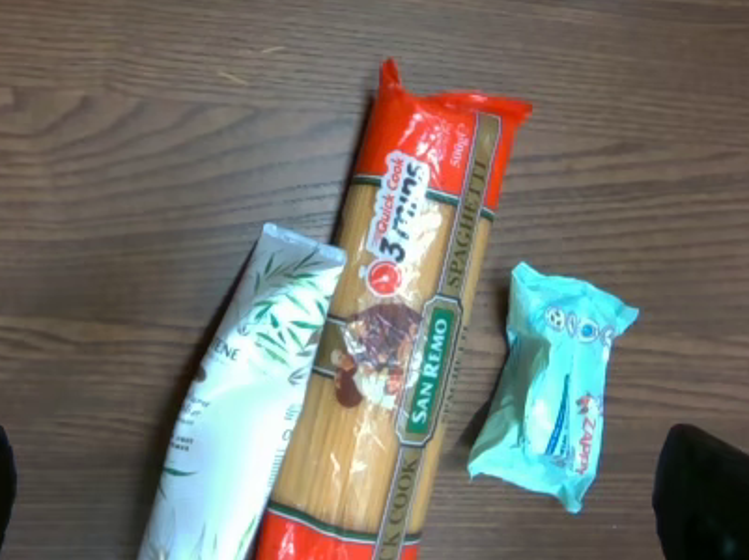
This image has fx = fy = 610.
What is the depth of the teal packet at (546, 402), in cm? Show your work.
Physical span ~ 11.7 cm
Endpoints: (524, 488), (578, 281)
Span in the image = sqrt((578 - 524)**2 + (488 - 281)**2) = 214 px
Depth = focal length * physical span / span in the image = 610 * 11.7 / 214 = 33.4 cm
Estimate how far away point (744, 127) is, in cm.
39.4
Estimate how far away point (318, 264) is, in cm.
29.8
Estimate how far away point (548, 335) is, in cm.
32.4
